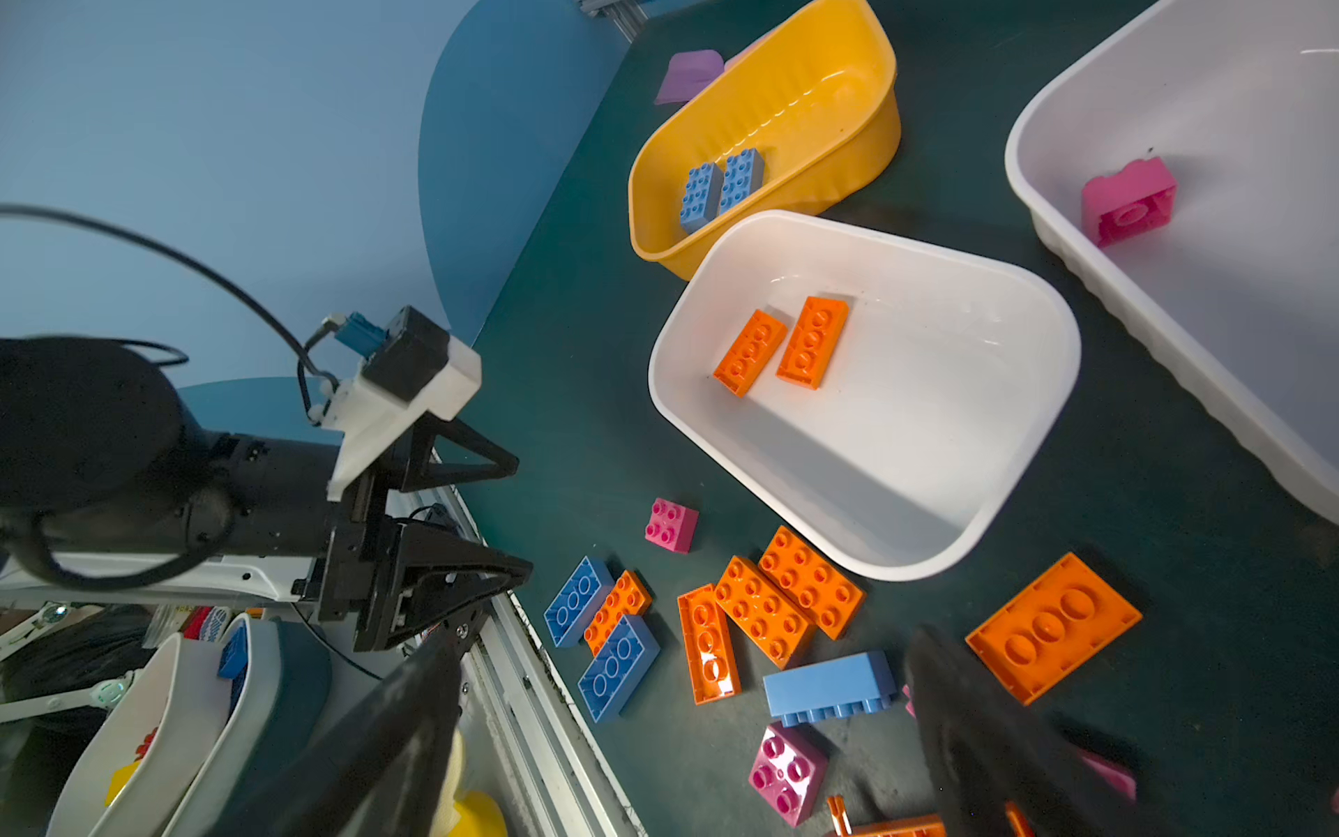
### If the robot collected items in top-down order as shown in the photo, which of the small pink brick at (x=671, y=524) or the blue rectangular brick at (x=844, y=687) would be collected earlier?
The small pink brick

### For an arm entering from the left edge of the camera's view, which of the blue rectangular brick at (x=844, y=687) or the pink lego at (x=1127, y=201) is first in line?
The blue rectangular brick

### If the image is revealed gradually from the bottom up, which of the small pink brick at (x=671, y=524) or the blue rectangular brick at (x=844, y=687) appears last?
The small pink brick

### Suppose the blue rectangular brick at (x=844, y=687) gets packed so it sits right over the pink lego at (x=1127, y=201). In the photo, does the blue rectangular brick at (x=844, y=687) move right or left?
Right

